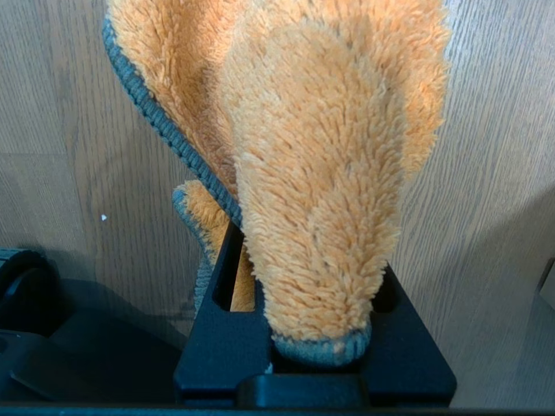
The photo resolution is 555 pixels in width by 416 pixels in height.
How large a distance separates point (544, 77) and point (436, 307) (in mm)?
308

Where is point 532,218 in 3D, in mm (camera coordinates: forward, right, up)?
(466, 309, -13)

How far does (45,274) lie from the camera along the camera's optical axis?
486 mm

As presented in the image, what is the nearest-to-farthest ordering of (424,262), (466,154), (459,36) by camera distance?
1. (459,36)
2. (466,154)
3. (424,262)

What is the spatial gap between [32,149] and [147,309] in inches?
10.23

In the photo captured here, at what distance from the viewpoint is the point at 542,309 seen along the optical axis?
0.532m

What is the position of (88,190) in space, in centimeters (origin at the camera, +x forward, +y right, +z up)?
(45.2, -23.5, 2.1)

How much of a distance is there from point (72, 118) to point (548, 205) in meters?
0.566

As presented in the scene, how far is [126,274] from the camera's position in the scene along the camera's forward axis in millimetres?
506

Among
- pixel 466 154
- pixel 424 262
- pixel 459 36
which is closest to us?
pixel 459 36

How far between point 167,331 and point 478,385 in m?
0.484

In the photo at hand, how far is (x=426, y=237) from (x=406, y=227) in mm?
31

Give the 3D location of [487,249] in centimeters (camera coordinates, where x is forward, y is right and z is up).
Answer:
(48.3, 26.4, -5.2)

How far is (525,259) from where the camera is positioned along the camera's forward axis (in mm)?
494

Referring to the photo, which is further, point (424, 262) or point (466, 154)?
point (424, 262)

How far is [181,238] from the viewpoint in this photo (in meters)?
0.478

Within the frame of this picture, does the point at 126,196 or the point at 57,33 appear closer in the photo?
the point at 57,33

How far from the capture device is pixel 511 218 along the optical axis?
1.521ft

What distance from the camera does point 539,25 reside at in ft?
1.201

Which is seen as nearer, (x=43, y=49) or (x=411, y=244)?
(x=43, y=49)

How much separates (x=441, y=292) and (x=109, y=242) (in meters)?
0.449

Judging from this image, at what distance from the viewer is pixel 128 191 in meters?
0.451

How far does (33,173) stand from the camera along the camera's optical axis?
0.444 m
